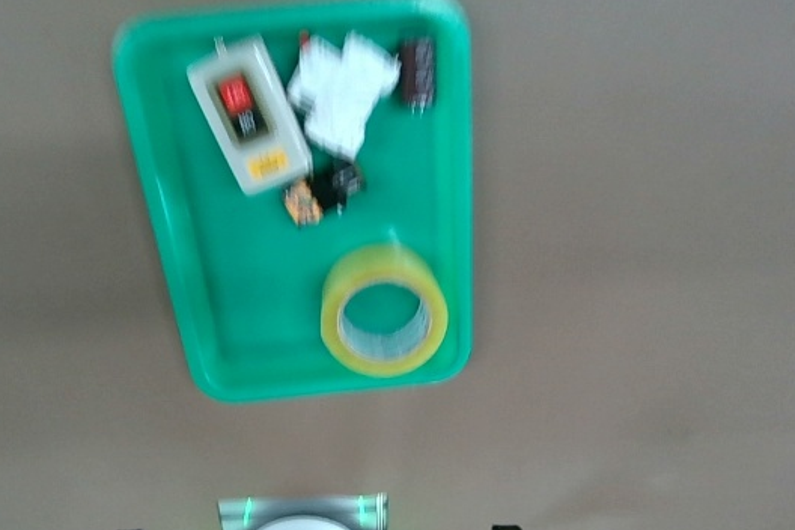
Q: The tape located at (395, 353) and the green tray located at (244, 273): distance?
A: 15.6 cm
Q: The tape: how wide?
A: 10.7 cm
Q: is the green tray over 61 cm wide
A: no
